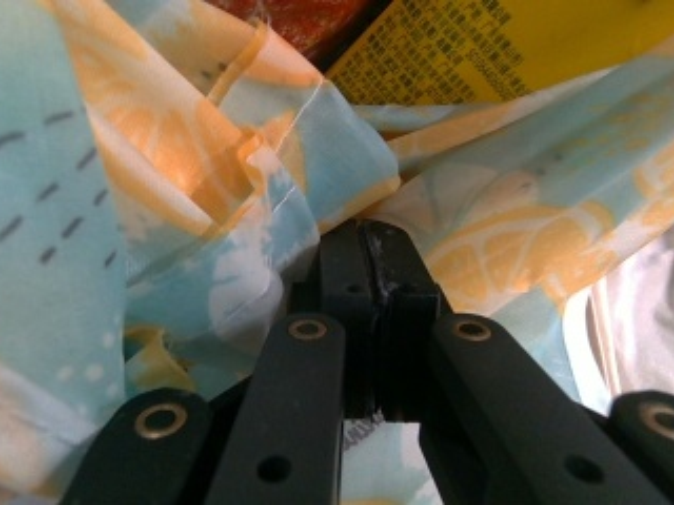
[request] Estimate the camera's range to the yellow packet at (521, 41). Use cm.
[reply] Approx. 8.1 centimeters
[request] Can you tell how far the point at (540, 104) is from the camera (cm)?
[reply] Approx. 8.9 centimeters
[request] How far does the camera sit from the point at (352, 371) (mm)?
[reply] Approx. 79 millimeters
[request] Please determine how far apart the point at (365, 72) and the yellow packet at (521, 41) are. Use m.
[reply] Approx. 0.030 meters
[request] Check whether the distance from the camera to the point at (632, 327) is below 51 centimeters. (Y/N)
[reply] Y
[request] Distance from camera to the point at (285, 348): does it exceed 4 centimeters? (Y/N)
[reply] Y
